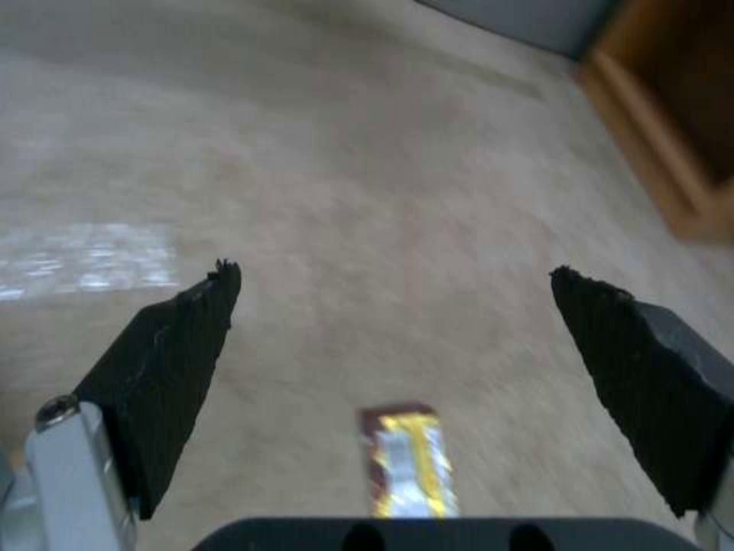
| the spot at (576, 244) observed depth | 0.584 metres. |
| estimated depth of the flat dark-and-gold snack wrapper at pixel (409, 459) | 0.312 metres. |
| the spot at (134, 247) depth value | 0.295 metres. |
